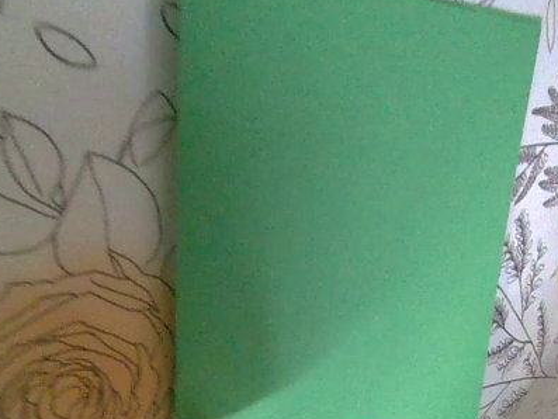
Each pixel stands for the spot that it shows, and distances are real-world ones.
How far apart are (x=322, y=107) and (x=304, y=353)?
4.6 cm

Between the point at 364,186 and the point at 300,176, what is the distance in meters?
0.016

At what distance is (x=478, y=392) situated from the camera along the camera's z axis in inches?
5.94

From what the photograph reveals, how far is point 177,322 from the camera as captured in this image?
0.277ft

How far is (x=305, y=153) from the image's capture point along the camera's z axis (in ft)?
0.302

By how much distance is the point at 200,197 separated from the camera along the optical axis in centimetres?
8.2

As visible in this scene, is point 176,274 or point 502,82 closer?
point 176,274

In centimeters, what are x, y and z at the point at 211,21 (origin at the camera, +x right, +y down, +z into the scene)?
(-0.9, -2.5, 7.7)

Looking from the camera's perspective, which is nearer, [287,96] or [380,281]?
[287,96]

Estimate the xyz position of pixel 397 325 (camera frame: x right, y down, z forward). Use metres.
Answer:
(0.026, 0.026, 0.119)

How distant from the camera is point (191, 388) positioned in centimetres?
8.9

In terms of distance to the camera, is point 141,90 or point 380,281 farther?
point 380,281

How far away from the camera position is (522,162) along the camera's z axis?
0.464 ft

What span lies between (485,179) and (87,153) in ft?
0.301

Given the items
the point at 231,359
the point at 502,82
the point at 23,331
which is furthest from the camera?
the point at 502,82

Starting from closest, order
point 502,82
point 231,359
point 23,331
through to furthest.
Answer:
point 23,331 < point 231,359 < point 502,82

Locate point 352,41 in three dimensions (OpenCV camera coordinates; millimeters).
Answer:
(12, -28, 93)

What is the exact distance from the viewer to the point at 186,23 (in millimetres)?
75

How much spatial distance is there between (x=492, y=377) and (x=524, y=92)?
85 millimetres

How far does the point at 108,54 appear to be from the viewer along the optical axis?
0.070 metres

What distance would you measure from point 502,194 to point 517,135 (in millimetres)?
14

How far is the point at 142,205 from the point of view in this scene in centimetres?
7.7

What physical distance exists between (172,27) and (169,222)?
0.088ft
